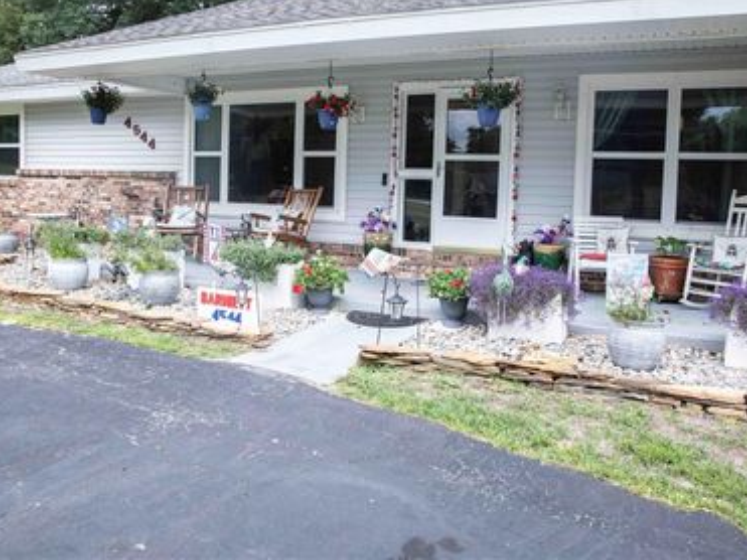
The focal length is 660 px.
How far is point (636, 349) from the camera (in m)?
3.857
